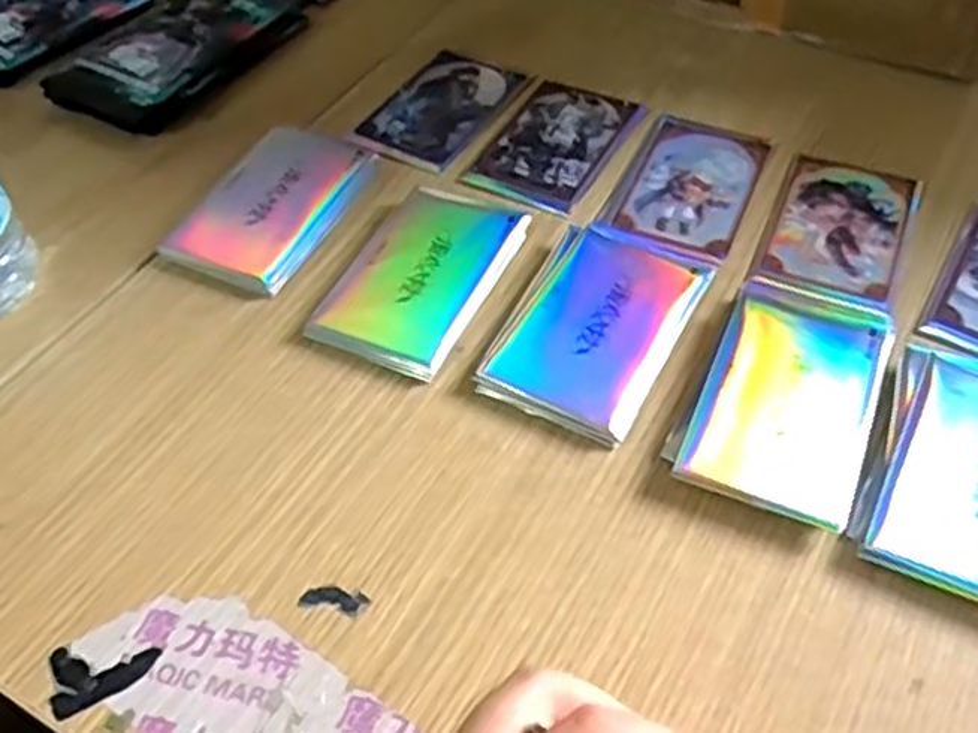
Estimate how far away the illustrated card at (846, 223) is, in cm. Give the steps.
Opposite edges: (769, 217), (902, 254)
Actual size ≈ 6.2 cm
Size in the image = sqrt((902 - 769)^2 + (254 - 217)^2) = 138 px
Focal length ≈ 960 px
Distance from the camera = focal length * actual size / size in the image = 960 * 6.2 / 138 = 43.1 cm
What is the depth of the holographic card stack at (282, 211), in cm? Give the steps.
Opposite edges: (340, 139), (211, 277)
Actual size ≈ 8.8 cm
Size in the image = sqrt((340 - 211)^2 + (277 - 139)^2) = 189 px
Distance from the camera = focal length * actual size / size in the image = 960 * 8.8 / 189 = 44.7 cm
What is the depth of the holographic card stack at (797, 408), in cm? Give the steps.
Opposite edges: (818, 298), (753, 506)
Actual size ≈ 8.3 cm
Size in the image = sqrt((818 - 753)^2 + (506 - 298)^2) = 218 px
Distance from the camera = focal length * actual size / size in the image = 960 * 8.3 / 218 = 36.6 cm
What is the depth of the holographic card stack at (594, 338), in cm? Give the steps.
Opposite edges: (638, 243), (543, 419)
Actual size ≈ 8.1 cm
Size in the image = sqrt((638 - 543)^2 + (419 - 243)^2) = 200 px
Distance from the camera = focal length * actual size / size in the image = 960 * 8.1 / 200 = 38.9 cm
